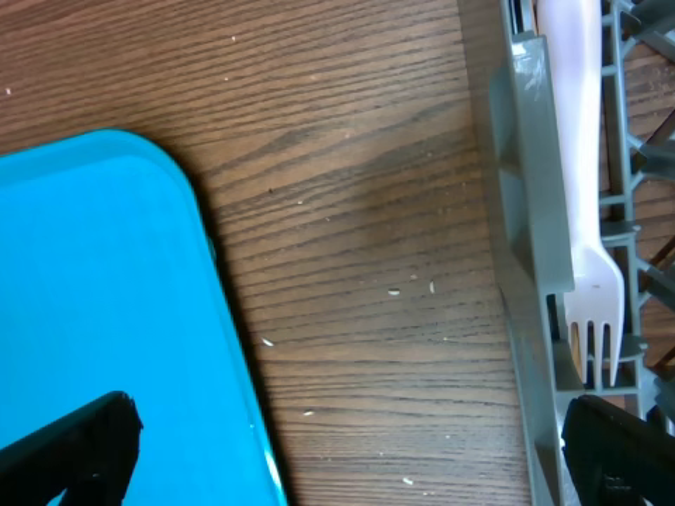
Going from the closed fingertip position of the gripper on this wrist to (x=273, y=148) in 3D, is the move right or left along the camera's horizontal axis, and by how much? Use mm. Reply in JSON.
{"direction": "left", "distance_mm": 36}

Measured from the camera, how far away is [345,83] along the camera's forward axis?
0.22 m

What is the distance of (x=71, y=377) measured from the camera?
0.31 metres

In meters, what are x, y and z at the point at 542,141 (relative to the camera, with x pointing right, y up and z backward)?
(0.051, 0.028, -0.111)

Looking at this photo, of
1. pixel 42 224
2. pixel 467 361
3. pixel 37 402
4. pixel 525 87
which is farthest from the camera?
pixel 37 402

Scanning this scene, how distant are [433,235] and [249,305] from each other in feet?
0.37

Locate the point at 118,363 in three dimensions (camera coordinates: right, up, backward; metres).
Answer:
(-0.140, -0.071, -0.295)

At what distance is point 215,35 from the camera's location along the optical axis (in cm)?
23.0

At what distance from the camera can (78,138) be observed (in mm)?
248

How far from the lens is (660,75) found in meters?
0.18

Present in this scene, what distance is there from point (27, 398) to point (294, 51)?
29.8cm

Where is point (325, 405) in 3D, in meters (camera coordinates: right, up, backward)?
(-0.007, -0.089, -0.268)

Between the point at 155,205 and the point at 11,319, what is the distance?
144 mm

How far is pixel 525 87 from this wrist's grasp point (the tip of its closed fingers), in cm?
8.8

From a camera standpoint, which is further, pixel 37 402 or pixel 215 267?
pixel 37 402

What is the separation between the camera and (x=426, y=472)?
0.26m

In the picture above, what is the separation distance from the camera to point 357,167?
22.9 centimetres

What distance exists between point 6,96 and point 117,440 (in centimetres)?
26.9

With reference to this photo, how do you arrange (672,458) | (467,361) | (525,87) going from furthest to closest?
(467,361), (525,87), (672,458)

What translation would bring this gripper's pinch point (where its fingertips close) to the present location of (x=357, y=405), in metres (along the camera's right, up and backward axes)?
(0.009, -0.053, -0.167)

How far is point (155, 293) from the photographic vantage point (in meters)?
0.27

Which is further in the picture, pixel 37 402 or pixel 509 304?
pixel 37 402

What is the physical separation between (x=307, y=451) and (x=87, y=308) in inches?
6.45

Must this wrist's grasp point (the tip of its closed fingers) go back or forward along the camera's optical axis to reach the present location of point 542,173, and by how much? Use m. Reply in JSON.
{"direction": "forward", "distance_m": 0.019}

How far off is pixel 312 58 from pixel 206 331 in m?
0.16

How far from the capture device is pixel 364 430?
265 mm

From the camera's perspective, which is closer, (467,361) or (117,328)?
(467,361)
